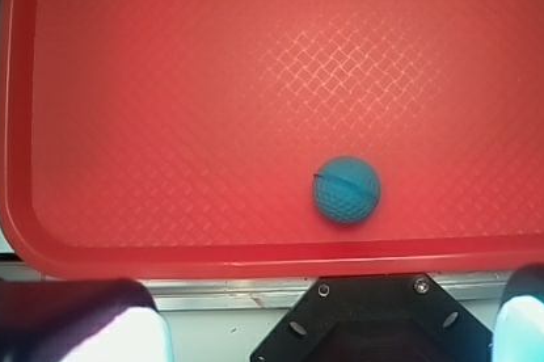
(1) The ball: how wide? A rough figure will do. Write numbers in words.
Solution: forty-two millimetres
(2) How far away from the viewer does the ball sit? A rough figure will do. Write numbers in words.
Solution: two hundred seventy-one millimetres
